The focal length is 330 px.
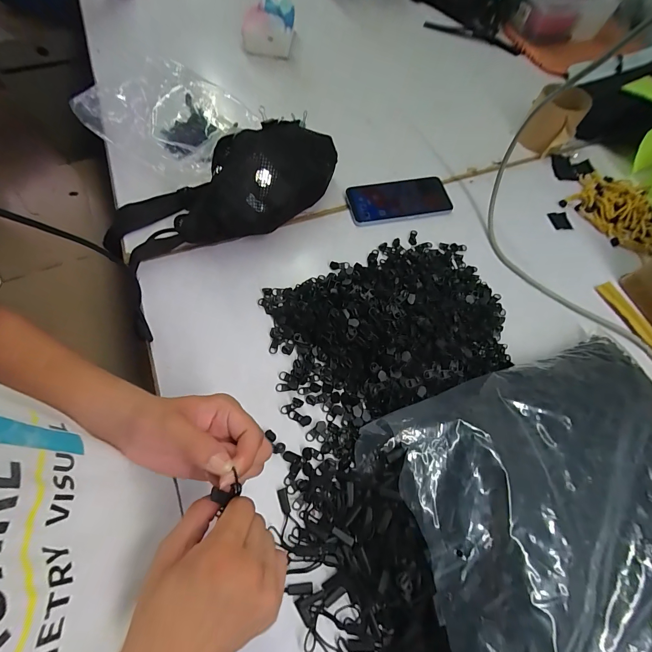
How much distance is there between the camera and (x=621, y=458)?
0.32 metres

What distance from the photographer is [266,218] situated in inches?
17.30

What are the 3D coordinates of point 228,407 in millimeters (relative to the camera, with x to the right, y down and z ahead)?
(-80, 66, 267)

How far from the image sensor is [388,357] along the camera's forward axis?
381 mm

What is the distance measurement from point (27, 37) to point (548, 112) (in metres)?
1.71

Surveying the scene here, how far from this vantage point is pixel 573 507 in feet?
0.92

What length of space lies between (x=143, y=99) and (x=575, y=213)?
0.74m

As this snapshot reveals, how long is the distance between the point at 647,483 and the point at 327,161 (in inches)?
20.40

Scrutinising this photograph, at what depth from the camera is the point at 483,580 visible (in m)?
0.27

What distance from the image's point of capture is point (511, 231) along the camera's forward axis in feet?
1.69

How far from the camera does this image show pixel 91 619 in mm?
199

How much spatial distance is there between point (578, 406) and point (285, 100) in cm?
76.1

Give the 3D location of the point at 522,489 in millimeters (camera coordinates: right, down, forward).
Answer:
(171, 142, 286)

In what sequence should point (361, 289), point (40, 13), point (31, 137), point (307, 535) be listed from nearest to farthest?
point (307, 535)
point (361, 289)
point (40, 13)
point (31, 137)

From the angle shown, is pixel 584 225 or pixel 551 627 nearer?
pixel 551 627

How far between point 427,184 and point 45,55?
156.3 cm

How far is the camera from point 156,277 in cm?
44.3

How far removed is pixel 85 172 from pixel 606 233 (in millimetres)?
1923

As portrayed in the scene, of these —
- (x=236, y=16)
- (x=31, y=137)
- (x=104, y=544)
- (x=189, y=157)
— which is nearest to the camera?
(x=104, y=544)

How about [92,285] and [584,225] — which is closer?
[584,225]

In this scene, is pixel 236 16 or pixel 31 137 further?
pixel 31 137

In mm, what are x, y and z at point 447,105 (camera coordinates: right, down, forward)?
(272, -496, 737)

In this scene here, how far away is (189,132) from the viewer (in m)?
0.55
